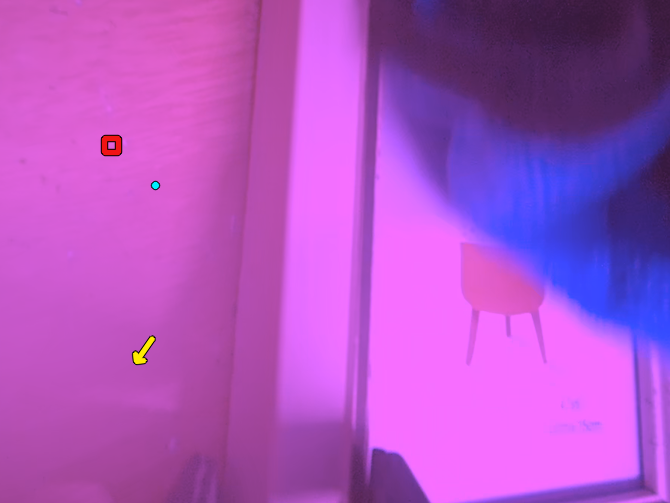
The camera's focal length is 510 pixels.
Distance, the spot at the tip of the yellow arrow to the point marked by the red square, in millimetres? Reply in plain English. As the crow flies, the spot at the tip of the yellow arrow to the point marked by the red square is 38 millimeters.
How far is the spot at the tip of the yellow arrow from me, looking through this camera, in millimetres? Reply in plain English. The spot at the tip of the yellow arrow appears at a camera distance of 92 millimeters.
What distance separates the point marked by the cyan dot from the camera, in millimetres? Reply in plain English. Measured from the camera, the point marked by the cyan dot is 93 millimeters away.
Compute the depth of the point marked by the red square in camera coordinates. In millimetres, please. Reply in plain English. Measured from the camera, the point marked by the red square is 89 millimeters away.
